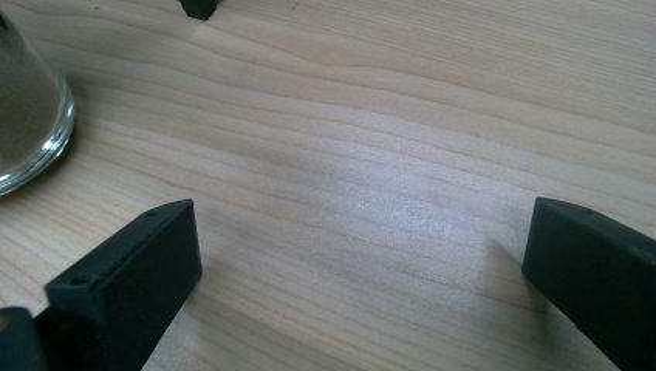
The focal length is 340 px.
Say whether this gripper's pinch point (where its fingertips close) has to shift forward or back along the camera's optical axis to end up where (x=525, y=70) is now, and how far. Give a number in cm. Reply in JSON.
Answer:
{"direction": "forward", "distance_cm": 1.8}

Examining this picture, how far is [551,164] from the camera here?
111 mm

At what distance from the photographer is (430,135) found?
0.384 ft

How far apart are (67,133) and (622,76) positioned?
20.2cm

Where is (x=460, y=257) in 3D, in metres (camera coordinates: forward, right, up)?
(0.098, 0.039, -0.021)

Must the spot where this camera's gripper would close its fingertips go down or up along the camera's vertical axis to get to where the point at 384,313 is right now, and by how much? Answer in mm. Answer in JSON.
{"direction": "down", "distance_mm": 28}

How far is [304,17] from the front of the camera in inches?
5.74

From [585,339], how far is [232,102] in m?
0.131

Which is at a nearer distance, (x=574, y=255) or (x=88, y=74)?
(x=574, y=255)

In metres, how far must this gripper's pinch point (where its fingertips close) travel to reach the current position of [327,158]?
0.018

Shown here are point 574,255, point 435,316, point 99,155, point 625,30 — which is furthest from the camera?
point 625,30

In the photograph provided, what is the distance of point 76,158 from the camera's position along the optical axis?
0.114m

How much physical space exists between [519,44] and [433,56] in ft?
0.120

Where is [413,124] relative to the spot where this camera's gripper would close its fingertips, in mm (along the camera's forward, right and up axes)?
(7, 22, 28)

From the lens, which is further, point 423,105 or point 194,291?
point 423,105

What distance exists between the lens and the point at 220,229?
4.03 inches

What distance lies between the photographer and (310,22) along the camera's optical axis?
0.144 metres

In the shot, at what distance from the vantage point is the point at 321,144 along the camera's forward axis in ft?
0.380

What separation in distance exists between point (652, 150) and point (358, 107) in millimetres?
101

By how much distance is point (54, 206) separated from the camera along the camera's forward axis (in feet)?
0.347

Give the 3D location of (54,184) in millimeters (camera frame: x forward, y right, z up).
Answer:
(109, -89, 0)

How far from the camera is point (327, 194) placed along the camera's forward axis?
0.352 feet

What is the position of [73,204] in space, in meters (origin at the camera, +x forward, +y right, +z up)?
(0.106, -0.081, -0.006)

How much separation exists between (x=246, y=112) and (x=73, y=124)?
0.058 m

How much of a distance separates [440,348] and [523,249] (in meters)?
0.039

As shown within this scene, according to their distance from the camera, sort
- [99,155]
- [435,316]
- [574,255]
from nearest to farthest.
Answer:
[574,255]
[435,316]
[99,155]

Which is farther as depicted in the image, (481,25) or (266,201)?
(481,25)
